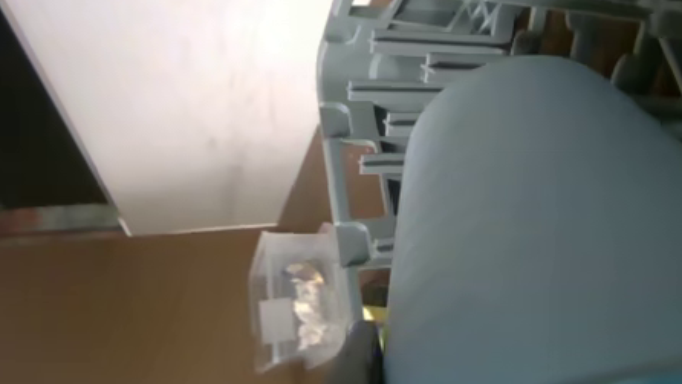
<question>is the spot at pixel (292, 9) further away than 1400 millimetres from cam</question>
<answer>nope</answer>
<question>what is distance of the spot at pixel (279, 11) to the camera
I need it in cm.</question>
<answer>57.1 centimetres</answer>
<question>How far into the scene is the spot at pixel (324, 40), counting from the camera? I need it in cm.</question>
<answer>36.2 centimetres</answer>
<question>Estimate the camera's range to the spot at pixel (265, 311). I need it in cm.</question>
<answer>98.3 centimetres</answer>
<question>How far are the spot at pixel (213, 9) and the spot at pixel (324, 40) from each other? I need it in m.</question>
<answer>0.252 metres</answer>
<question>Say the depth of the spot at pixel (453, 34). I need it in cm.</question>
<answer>32.7 centimetres</answer>
